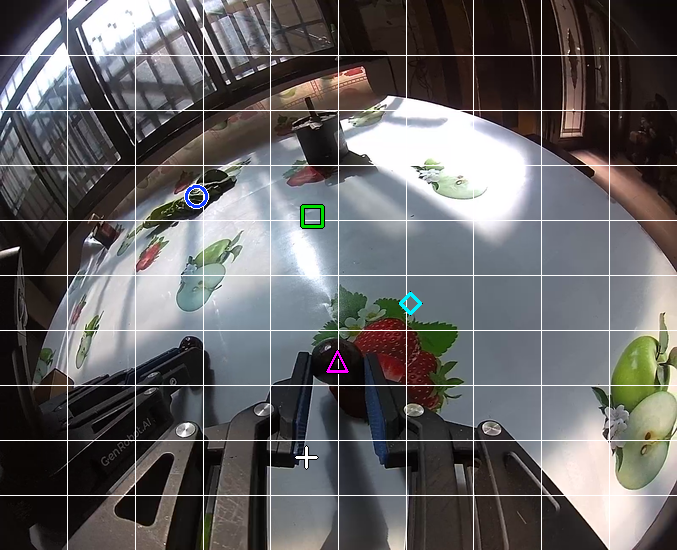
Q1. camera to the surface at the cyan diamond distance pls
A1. 14.8 centimetres

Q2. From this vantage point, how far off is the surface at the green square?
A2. 23.2 centimetres

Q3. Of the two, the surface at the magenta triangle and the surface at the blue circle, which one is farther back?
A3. the surface at the blue circle

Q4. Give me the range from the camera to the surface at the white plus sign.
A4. 11.2 centimetres

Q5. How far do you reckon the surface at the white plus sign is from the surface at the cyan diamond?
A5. 10.3 centimetres

